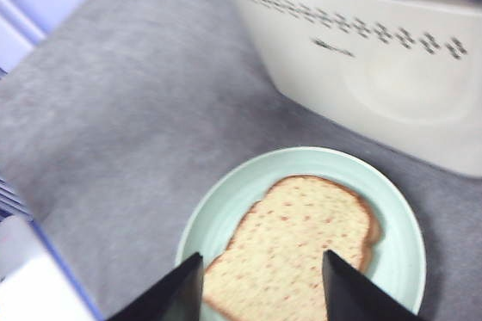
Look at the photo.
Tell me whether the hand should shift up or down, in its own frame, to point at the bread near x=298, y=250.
Down
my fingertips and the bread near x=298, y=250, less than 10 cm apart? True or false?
False
